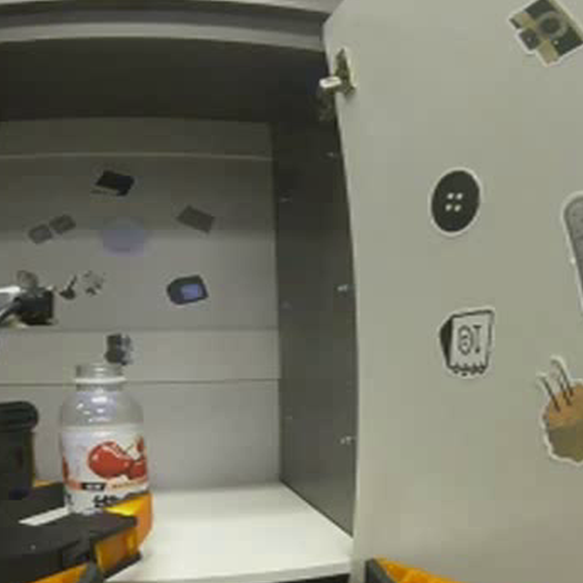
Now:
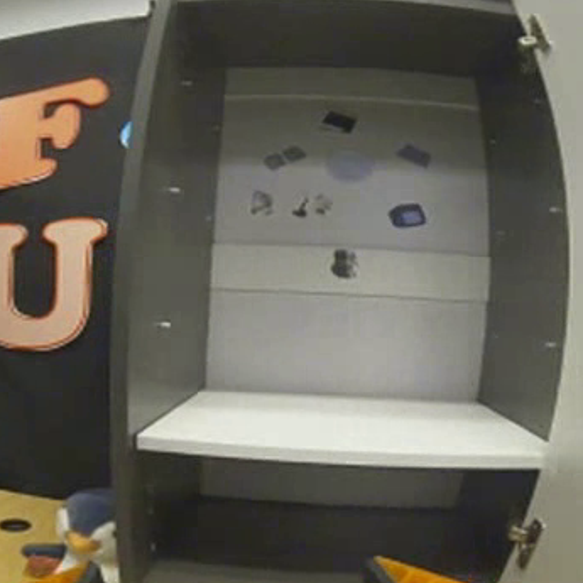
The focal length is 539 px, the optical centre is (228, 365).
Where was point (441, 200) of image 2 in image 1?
[225, 269]
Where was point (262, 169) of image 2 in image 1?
[27, 244]
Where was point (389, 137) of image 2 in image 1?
[169, 199]
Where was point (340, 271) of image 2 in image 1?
[114, 357]
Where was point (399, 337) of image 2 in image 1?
[184, 425]
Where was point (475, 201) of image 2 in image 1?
[263, 269]
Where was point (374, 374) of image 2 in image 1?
[160, 461]
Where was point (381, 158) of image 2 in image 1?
[158, 224]
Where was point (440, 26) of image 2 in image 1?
[227, 73]
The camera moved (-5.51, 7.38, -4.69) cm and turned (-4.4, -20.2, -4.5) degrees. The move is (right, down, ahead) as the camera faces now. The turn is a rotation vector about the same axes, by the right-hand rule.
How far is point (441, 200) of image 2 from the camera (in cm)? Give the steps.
Same point in image 1: (225, 269)
Lens distortion: too large to triangulate
Estimated depth ≈ 67.5 cm
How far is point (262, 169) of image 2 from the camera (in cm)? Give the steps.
Same point in image 1: (27, 244)
Lens distortion: too large to triangulate
Estimated depth ≈ 70.2 cm
